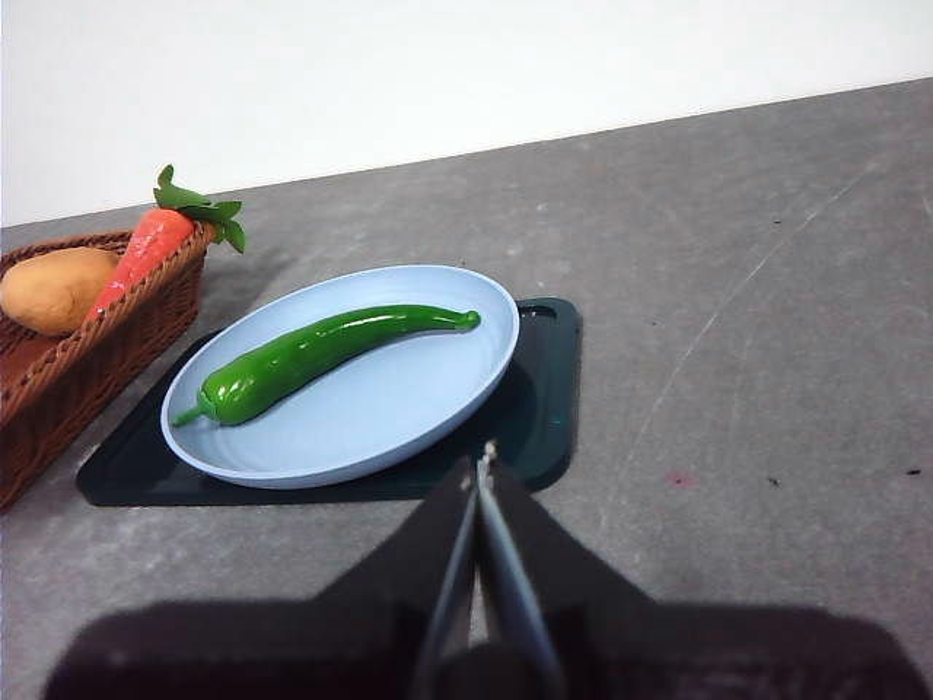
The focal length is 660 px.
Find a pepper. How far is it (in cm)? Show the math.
Pixel: (273, 371)
Edges: (192, 407), (436, 307)
Apparent size = sqrt((436 - 192)^2 + (407 - 307)^2) = 264 px
Actual size: about 14.8 cm
Depth = focal length * actual size / apparent size = 660 * 14.8 / 264 = 37.0 cm
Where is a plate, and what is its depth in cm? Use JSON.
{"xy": [389, 401], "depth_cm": 35.9}
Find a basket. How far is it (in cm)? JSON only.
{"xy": [60, 382], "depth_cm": 37.4}
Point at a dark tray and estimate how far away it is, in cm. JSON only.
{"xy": [529, 414], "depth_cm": 33.1}
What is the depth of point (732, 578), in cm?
23.7
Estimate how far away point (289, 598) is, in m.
0.271
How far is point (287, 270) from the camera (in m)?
0.556
